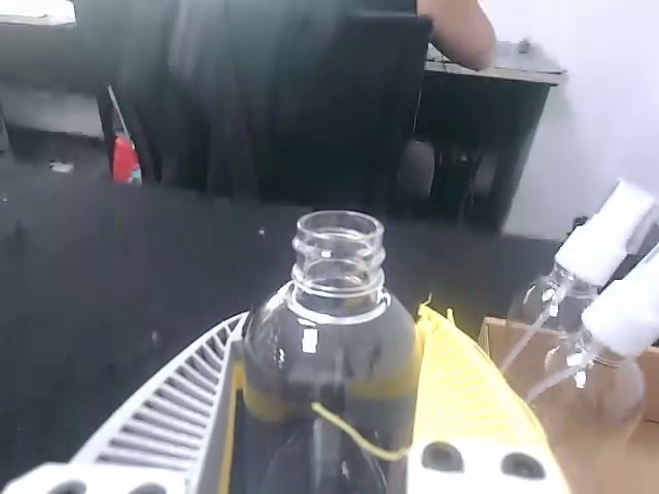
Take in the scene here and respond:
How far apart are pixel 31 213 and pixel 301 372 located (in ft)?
1.407

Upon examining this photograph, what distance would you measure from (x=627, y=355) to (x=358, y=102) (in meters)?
0.482

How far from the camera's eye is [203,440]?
86 mm

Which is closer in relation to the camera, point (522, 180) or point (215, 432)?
point (215, 432)

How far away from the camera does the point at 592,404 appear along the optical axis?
167 mm

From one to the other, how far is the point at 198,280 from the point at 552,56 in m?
1.674

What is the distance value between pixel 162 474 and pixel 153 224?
15.42 inches

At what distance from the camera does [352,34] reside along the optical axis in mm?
546

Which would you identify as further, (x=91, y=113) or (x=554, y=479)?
(x=91, y=113)

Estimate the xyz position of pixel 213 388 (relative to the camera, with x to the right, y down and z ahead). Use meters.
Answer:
(-0.022, 0.031, 0.099)

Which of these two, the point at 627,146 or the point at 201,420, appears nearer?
the point at 201,420

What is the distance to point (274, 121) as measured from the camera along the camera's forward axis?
23.03 inches

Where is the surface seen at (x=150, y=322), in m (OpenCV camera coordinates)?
(-0.114, 0.056, 0.322)

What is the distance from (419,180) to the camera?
907 mm

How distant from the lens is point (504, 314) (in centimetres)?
36.0

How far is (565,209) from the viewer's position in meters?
1.703

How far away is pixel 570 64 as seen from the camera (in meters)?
1.571
